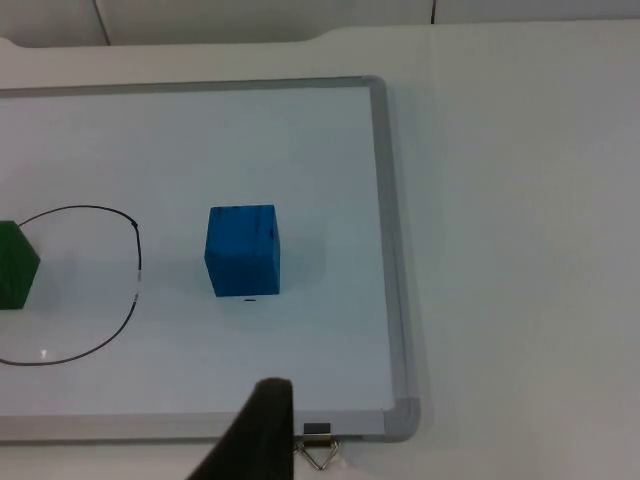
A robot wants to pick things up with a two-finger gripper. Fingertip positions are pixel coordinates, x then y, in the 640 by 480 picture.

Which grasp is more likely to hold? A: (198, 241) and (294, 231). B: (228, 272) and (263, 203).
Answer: A

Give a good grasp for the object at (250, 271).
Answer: [[199, 257], [292, 254]]

